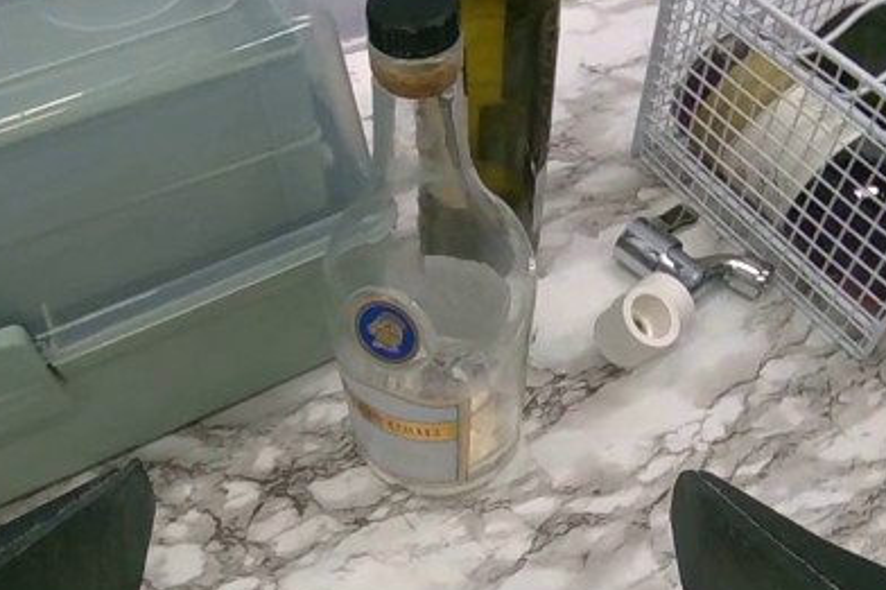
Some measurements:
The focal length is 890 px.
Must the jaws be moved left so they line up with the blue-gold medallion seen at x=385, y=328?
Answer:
Yep.
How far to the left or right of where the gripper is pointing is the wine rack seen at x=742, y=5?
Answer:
Right by 15.5 centimeters.
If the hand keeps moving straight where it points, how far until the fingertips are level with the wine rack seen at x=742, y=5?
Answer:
35.0 centimeters.
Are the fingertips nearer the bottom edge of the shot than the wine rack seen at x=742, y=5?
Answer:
Yep.
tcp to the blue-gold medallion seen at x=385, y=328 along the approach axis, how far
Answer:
14.9 centimeters.
